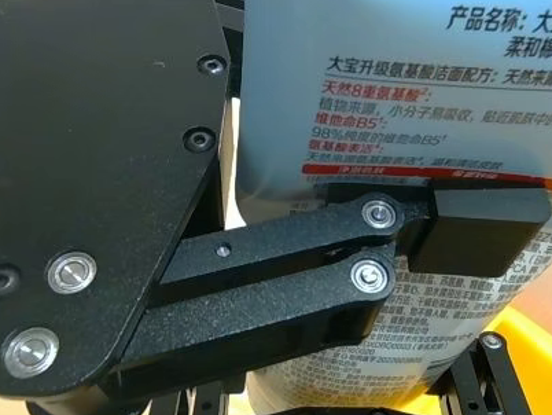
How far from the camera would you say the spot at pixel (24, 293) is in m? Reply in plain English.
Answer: The estimated depth of the spot at pixel (24, 293) from the camera is 0.071 m.
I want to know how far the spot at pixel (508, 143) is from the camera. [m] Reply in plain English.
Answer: In this image, the depth of the spot at pixel (508, 143) is roughly 0.074 m.
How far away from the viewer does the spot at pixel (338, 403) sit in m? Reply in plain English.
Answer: In camera coordinates, the spot at pixel (338, 403) has a depth of 0.132 m.
